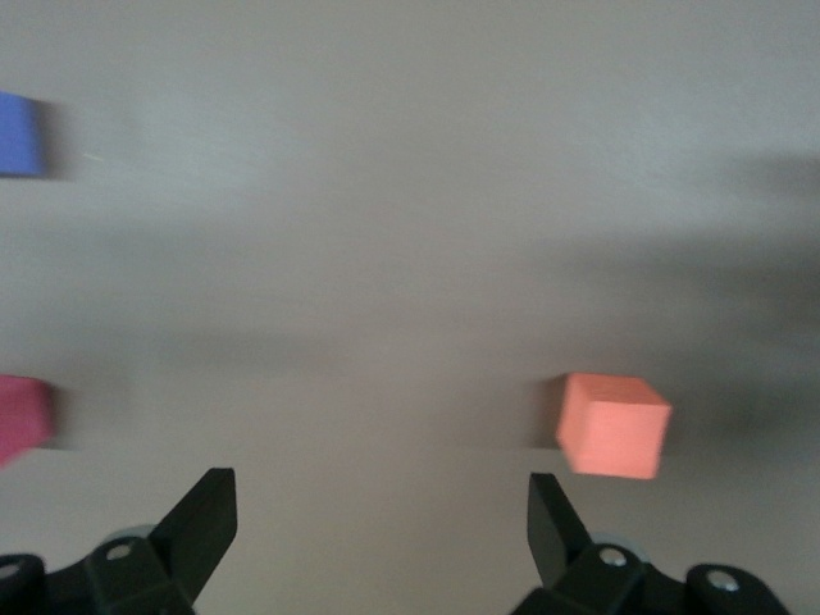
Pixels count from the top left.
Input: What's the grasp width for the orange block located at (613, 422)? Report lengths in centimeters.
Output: I'd say 8.2 centimeters.
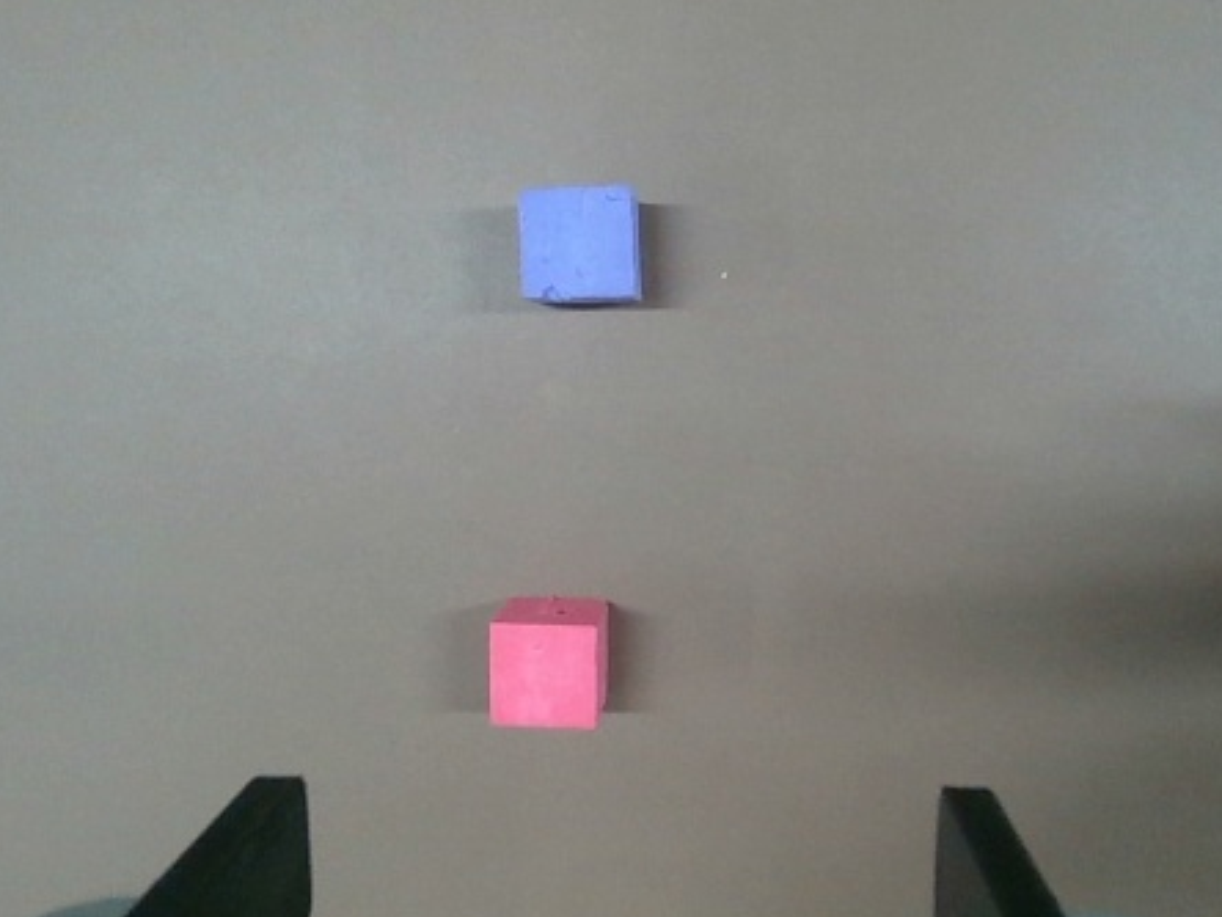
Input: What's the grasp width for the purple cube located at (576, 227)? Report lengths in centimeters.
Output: I'd say 6.2 centimeters.
